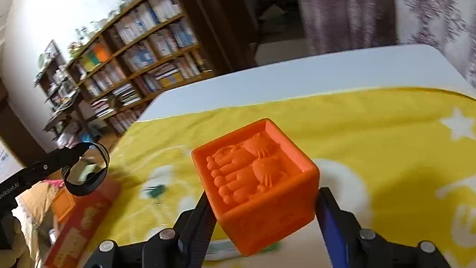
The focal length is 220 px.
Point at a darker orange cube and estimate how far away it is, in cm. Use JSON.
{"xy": [260, 183], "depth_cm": 10.2}
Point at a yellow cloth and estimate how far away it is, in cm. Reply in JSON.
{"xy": [421, 164], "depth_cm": 19.5}
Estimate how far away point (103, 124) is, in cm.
229.1
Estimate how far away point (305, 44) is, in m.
2.19
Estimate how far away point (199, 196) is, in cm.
27.0
